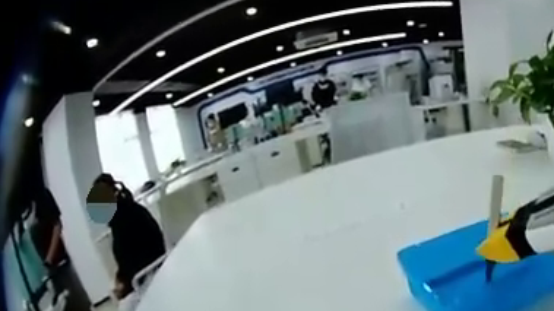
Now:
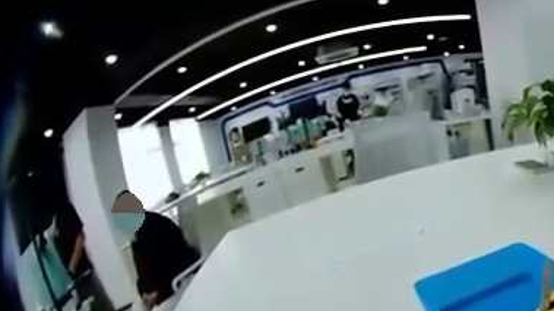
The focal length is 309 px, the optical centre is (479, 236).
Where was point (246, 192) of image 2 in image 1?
[221, 178]
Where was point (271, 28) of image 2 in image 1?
[251, 11]
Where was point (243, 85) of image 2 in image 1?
[221, 70]
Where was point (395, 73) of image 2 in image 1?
[373, 60]
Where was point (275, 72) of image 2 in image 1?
[253, 57]
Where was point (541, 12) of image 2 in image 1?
[524, 0]
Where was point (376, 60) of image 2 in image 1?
[354, 46]
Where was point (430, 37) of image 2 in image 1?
[410, 23]
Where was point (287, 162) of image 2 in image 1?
[262, 147]
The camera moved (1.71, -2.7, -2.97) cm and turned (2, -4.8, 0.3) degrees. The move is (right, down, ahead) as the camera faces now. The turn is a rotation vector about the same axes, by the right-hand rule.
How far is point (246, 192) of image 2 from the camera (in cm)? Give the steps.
Same point in image 1: (221, 178)
Lens distortion: too large to triangulate
Depth ≈ 214.3 cm
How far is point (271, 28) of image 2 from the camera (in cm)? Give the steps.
Same point in image 1: (251, 11)
Lens distortion: too large to triangulate
Depth ≈ 242.6 cm
